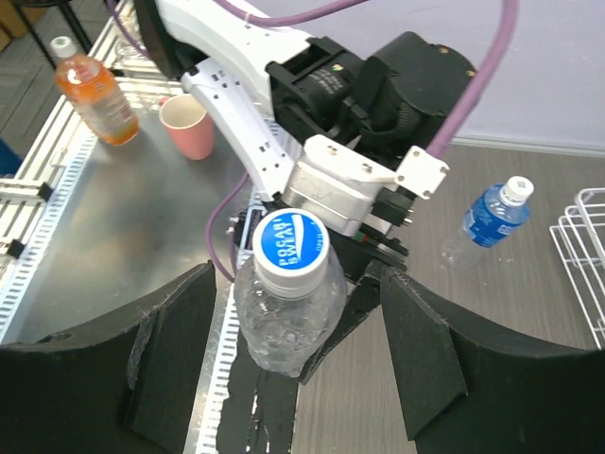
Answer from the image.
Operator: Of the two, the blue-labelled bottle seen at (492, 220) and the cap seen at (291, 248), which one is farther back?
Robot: The blue-labelled bottle lies farther out.
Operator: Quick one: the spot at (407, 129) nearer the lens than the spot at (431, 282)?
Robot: yes
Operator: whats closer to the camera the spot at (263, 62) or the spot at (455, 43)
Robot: Closer: the spot at (263, 62)
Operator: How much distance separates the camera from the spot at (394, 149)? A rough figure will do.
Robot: It's roughly 10 inches from the lens.
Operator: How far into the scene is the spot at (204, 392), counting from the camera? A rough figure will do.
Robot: The spot at (204, 392) sits about 21 inches away.
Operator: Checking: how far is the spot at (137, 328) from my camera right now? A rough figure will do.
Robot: 3 inches or so.
